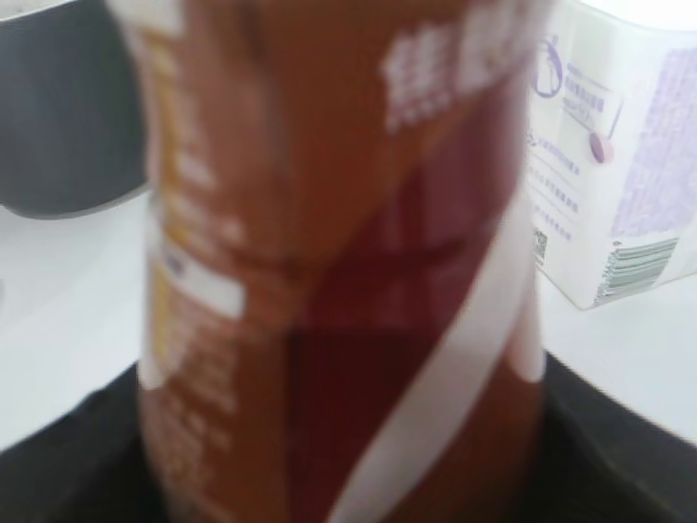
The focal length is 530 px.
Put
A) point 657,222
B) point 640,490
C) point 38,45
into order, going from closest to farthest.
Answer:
point 640,490
point 657,222
point 38,45

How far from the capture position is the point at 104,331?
18.2 cm

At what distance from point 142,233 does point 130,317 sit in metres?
0.047

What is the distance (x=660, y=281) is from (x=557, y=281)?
31 mm

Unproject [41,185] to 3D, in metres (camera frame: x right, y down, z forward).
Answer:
(-0.128, -0.023, 0.223)

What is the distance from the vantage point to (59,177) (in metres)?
0.222

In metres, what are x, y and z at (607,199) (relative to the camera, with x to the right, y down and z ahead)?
(0.066, -0.011, 0.139)

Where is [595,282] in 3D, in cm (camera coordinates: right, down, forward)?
(7.2, 1.2, 15.8)

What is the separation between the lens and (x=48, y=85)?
0.660ft

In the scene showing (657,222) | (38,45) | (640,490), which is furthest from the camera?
(38,45)

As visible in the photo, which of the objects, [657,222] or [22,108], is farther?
[22,108]

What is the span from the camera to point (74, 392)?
164 mm

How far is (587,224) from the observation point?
14.8 cm

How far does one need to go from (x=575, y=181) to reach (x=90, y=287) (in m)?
0.169

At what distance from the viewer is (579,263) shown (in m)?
0.158

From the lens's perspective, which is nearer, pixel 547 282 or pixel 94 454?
pixel 94 454

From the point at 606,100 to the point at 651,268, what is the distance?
0.061m

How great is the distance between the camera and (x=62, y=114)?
209 millimetres

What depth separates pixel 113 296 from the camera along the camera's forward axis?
19.4 cm

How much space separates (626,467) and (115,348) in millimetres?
156

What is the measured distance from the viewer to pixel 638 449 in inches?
2.68

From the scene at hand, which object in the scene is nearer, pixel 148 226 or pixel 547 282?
pixel 547 282

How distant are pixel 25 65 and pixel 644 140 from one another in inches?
7.95
